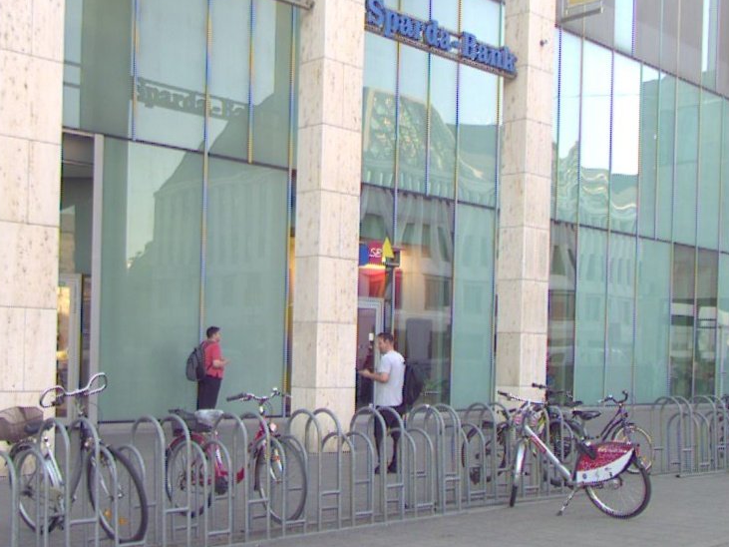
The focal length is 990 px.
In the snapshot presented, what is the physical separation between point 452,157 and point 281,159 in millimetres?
4963

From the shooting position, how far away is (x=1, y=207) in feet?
34.5

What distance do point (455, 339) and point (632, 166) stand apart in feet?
28.4

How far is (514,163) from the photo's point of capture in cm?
1832

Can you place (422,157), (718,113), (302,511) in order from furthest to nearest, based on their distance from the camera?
(718,113) > (422,157) > (302,511)

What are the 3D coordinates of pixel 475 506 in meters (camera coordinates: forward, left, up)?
(9.55, -1.03, -2.14)

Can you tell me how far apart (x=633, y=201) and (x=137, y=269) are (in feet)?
52.9

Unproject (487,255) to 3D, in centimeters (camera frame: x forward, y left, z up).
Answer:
(2280, -263, 37)

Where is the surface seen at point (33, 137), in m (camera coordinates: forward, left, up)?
(10.80, 3.71, 1.48)

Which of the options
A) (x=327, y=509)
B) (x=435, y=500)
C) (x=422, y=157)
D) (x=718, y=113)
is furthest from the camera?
(x=718, y=113)

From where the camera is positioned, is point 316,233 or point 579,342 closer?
point 316,233

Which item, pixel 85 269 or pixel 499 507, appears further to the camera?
pixel 85 269

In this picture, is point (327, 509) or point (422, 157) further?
point (422, 157)

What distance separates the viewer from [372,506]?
379 inches

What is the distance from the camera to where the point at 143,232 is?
15897 millimetres

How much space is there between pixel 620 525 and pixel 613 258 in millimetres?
18898

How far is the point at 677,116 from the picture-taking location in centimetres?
2964

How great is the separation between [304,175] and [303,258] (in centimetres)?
114

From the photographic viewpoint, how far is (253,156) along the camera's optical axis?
17692 millimetres

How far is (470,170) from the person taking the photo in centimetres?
2239

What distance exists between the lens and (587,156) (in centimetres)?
2609

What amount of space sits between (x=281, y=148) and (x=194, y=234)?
2.60 m

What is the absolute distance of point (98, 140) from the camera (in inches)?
601
